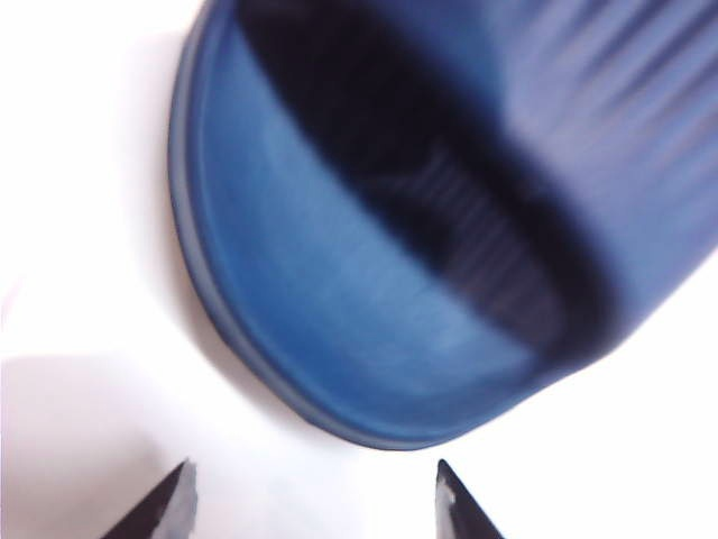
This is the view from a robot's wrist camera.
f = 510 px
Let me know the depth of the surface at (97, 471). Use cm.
Approx. 12.3 centimeters.
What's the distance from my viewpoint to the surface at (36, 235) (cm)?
Approx. 11.9 centimeters.
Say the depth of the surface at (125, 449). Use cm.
Approx. 12.3 centimeters.
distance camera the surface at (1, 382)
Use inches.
Approx. 4.7 inches.
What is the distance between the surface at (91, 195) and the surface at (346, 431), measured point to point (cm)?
Approx. 8.4 centimeters.
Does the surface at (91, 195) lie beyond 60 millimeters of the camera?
Yes.
